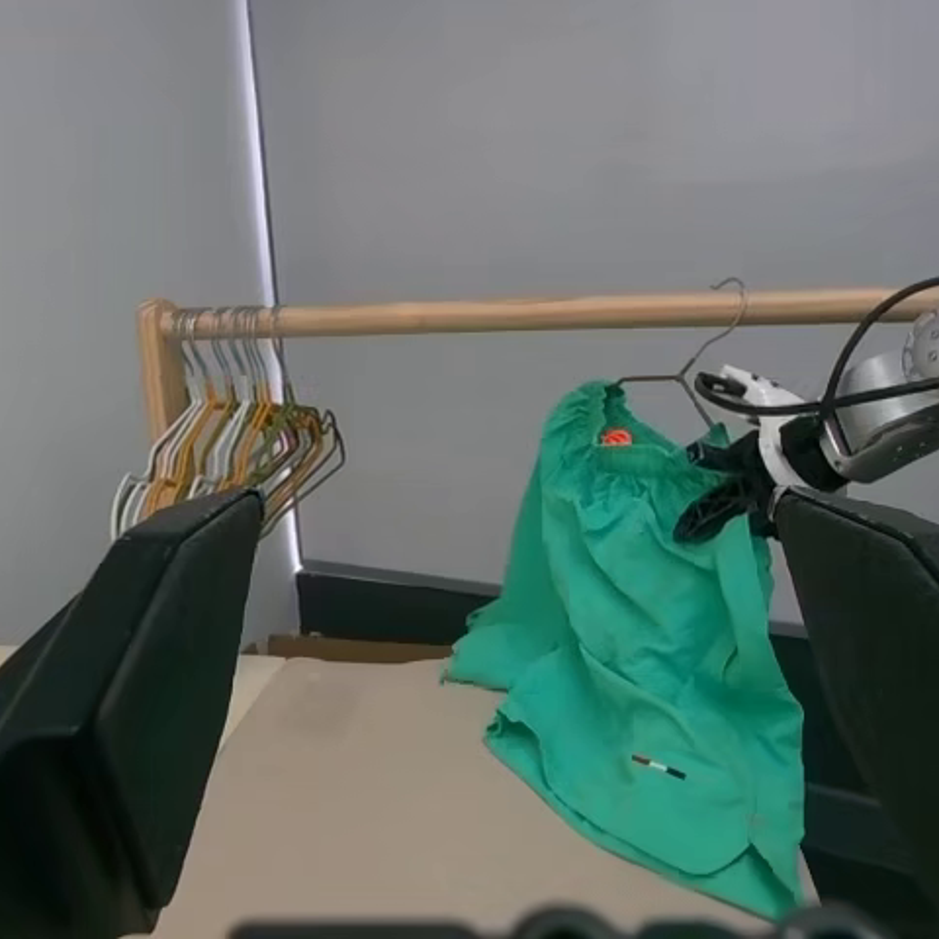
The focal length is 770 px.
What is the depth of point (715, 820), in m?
0.446
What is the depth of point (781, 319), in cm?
57.9
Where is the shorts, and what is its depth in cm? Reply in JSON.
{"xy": [640, 625], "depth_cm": 55.1}
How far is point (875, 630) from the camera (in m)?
0.082
